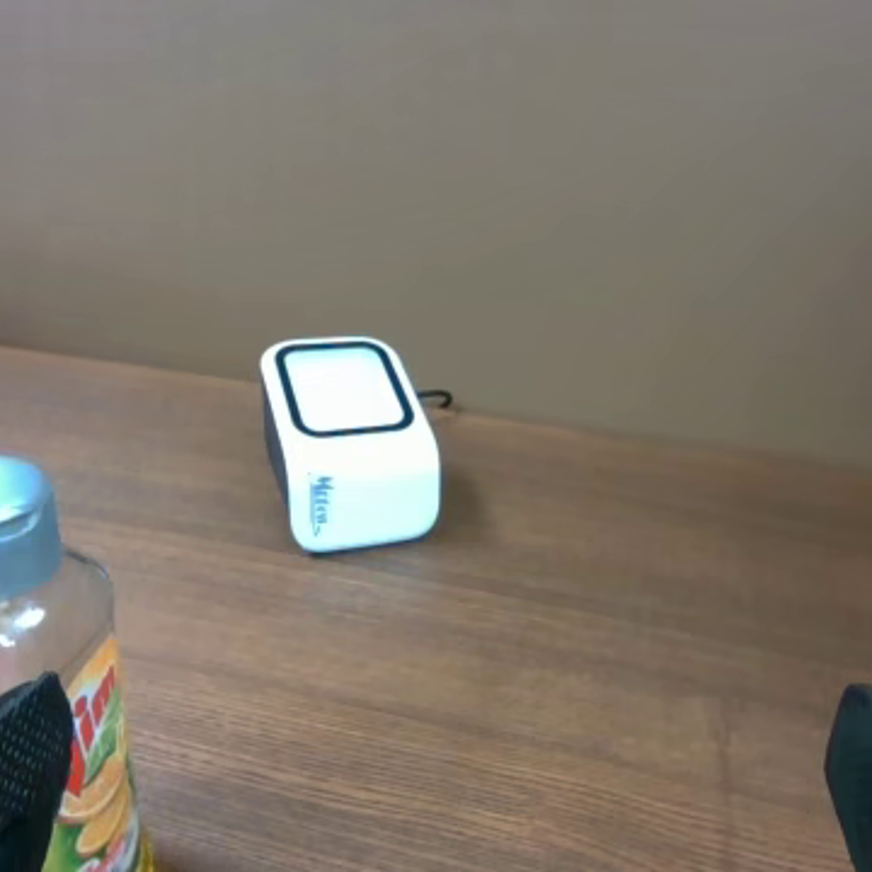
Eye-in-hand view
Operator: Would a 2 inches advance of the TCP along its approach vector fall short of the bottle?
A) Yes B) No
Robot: A) Yes
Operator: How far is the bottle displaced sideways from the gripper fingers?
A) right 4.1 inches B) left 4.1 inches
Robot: B) left 4.1 inches
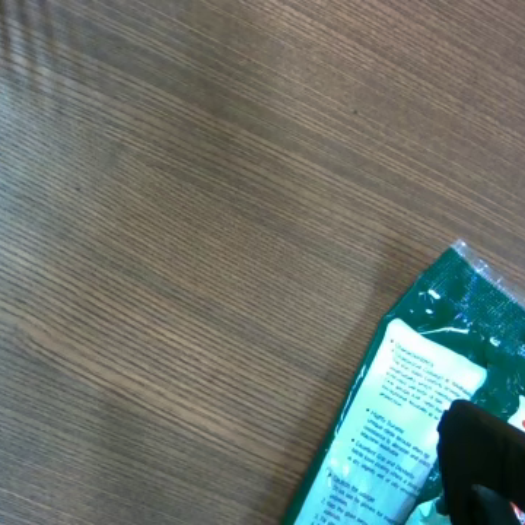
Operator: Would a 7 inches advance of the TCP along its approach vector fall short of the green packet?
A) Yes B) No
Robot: B) No
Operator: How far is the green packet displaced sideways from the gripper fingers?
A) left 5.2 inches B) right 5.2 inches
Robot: B) right 5.2 inches
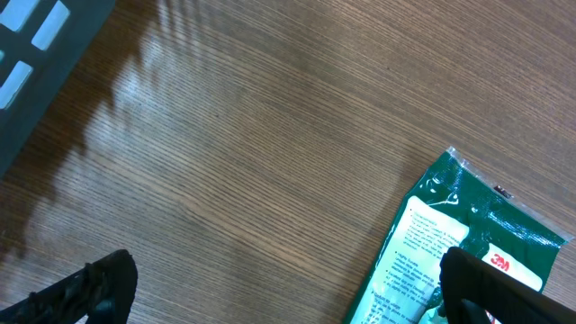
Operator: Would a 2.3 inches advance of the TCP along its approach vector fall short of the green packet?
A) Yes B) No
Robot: A) Yes
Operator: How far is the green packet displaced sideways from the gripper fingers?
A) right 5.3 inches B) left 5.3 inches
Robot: A) right 5.3 inches
